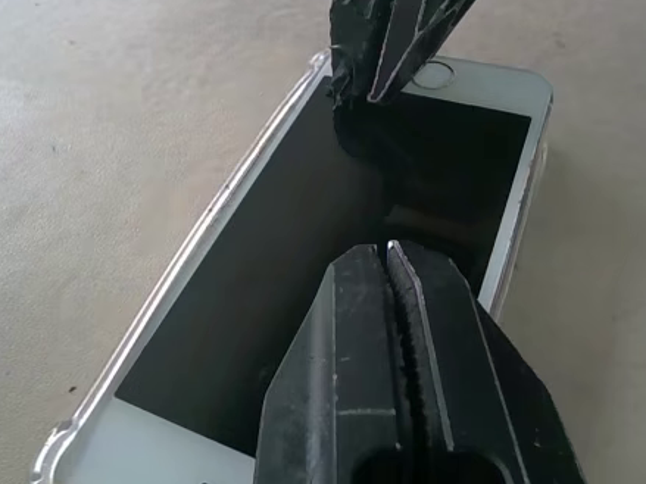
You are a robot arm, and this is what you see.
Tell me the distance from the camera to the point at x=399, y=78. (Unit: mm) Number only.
124
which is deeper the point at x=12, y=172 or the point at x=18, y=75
point at x=18, y=75
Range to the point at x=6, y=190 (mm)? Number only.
134
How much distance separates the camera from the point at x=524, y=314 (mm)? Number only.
116
